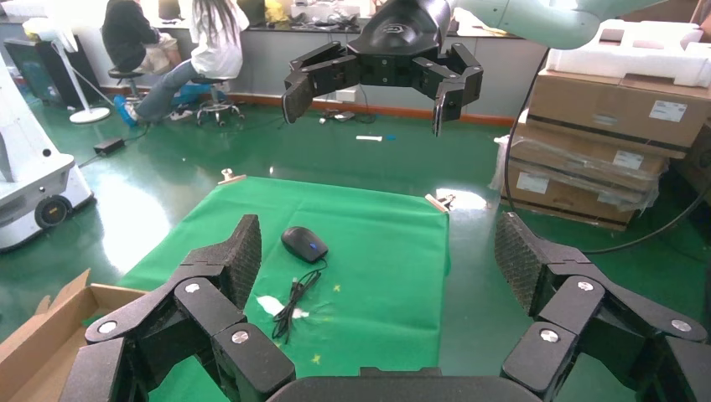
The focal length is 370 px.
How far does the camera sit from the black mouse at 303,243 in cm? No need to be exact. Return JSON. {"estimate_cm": 72}
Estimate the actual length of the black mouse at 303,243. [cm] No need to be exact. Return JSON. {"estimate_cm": 9}
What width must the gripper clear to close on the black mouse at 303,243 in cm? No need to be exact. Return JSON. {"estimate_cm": 6}
